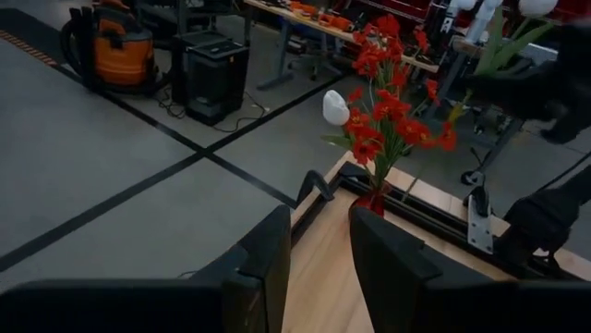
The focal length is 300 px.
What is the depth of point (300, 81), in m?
3.67
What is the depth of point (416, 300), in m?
0.06
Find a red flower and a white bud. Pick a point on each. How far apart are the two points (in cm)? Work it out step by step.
Red flower: at (448, 138), depth ≈ 38.2 cm
White bud: at (335, 110), depth ≈ 37.5 cm
Gap in the image plane ≈ 15.0 cm
Depth gap = 38.2 - 37.5 = 0.7 cm
Distance = √(gap in the image plane² + depth gap²) = √(15.0² + 0.7²) = 15.0 cm
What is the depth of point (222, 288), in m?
0.04
